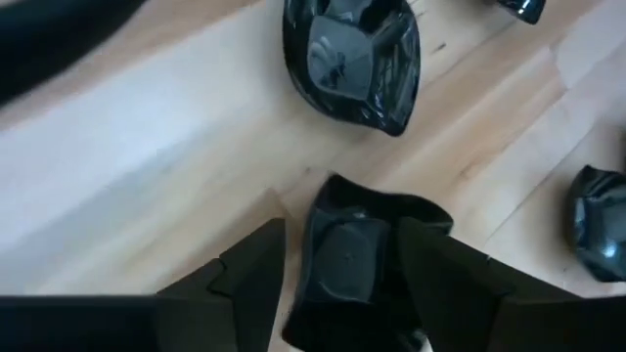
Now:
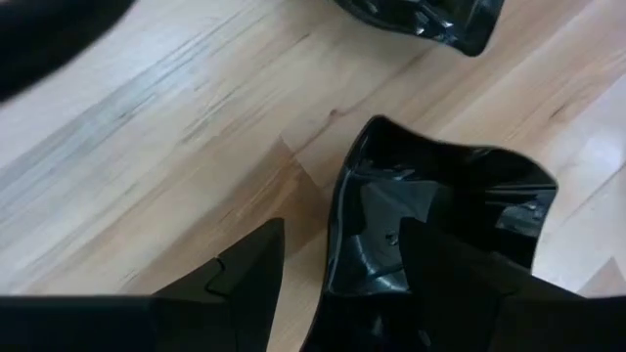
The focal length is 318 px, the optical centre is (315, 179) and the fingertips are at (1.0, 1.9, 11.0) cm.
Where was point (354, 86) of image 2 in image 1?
[321, 153]
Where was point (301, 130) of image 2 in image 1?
[286, 181]
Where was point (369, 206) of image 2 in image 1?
[331, 235]
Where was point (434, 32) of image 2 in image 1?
[372, 120]
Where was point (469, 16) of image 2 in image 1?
[395, 111]
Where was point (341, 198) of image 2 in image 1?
[312, 228]
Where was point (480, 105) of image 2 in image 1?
[407, 167]
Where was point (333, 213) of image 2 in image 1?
[306, 239]
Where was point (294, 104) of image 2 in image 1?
[281, 163]
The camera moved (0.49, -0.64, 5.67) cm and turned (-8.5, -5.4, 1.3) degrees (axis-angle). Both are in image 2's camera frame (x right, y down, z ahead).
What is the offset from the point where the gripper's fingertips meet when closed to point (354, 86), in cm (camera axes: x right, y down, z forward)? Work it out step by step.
Match in image 1: (321, 153)
Lens distortion: small
Without the rotation = (321, 153) rotated by (8.5, 5.4, -1.3) degrees = (351, 104)
Parallax in y = 104 - 86 = 18 px
Pixels from centre = 104 - 179 = -75 px
Depth = (focal length · move down - pixels from centre · move ahead) / parallax = (318 · (-0.64) - (-75) · 5.67) / 18 = (-203.52 - (-425.25)) / 18 = 221.73 / 18 = 12.3 cm
Right of the camera = (x - centre x) · depth / focal length = (354 - 315) · 12.3 / 318 = 1.5 cm
Down from the camera = (y - centre y) · depth / focal length = (86 - 179) · 12.3 / 318 = -3.6 cm
From the fingertips = (right, down, depth) - fingertips = (1.5, -3.6, 12.3) - (1.0, 1.9, 11.0) = (0.5, -5.5, 1.3) cm
Between the fingers? no
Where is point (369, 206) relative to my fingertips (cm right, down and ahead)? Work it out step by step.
Match in image 1: (331, 235)
Lens distortion: small
Without the rotation = (331, 235) rotated by (8.5, 5.4, -1.3) degrees = (362, 187)
Parallax in y = 187 - 206 = -19 px
Pixels from centre = 187 - 179 = 8 px
Depth = (focal length · move down - pixels from centre · move ahead) / parallax = (318 · (-0.64) - 8 · 5.67) / (-19) = (-203.52 - 45.36) / (-19) = -248.88 / (-19) = 13.1 cm
Right of the camera = (x - centre x) · depth / focal length = (369 - 315) · 13.1 / 318 = 2.2 cm
Down from the camera = (y - centre y) · depth / focal length = (206 - 179) · 13.1 / 318 = 1.1 cm
From the fingertips = (right, down, depth) - fingertips = (2.2, 1.1, 13.1) - (1.0, 1.9, 11.0) = (1.2, -0.8, 2.1) cm
Between the fingers? no
